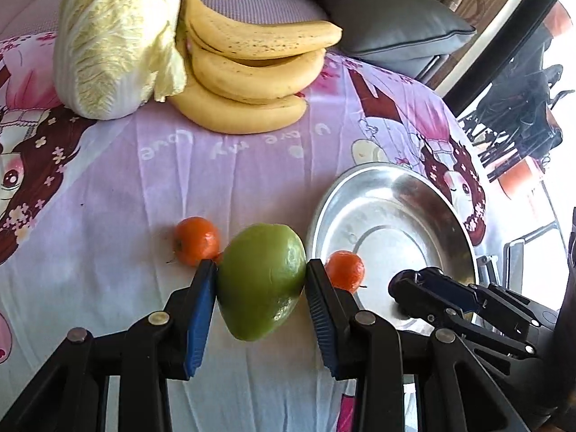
**Question:** Which side of the pale cabbage, left or right from the camera's view, is farther from the green fruit at pixel column 260, row 277 for a hand to reach in?
**Answer:** left

**Question:** To shift the view from the green fruit at pixel column 260, row 277 toward the pale cabbage, should the camera pan right or left?
**Answer:** left

**Question:** Turn the image a quarter turn anticlockwise: which of the green fruit at pixel column 260, row 277 or the pale cabbage is then nearer the left-hand edge?
**Answer:** the pale cabbage

**Question:** Assuming they are the same real size, which would fill less of this camera's frame, the green fruit at pixel column 260, row 277 or the pale cabbage?
**Answer:** the pale cabbage

